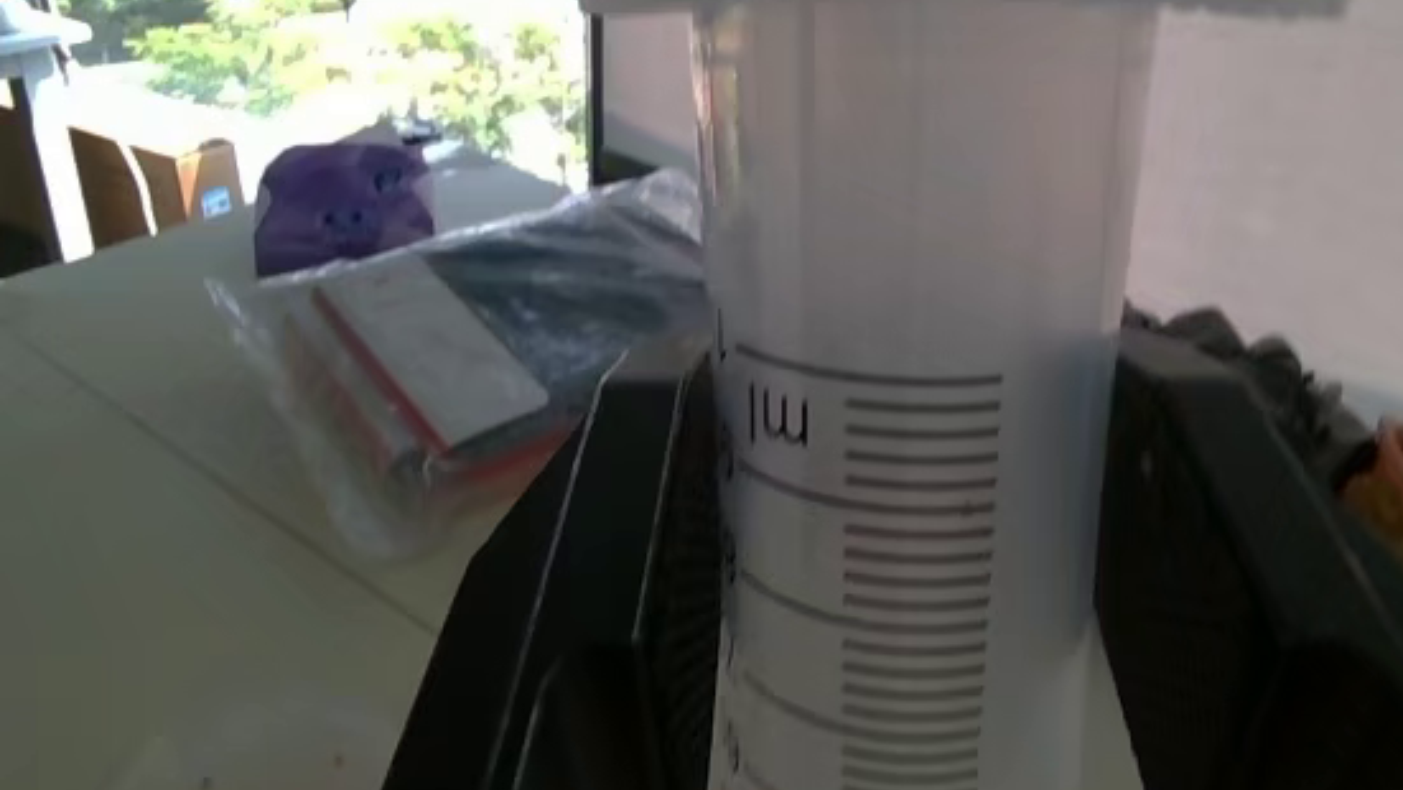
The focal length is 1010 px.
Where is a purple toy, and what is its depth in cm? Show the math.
Position in the image: (342, 200)
Edges: (258, 214), (424, 191)
Size in the image = √((424 - 258)² + (214 - 191)²) = 168 px
Real size ≈ 9.8 cm
Distance = focal length · real size / size in the image = 1010 · 9.8 / 168 = 58.9 cm
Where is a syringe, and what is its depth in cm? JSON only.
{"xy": [895, 439], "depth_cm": 7.6}
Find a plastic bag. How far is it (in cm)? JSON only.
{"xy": [485, 337], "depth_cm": 51.5}
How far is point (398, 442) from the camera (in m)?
0.45
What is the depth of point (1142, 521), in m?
0.08
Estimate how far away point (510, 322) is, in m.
0.53
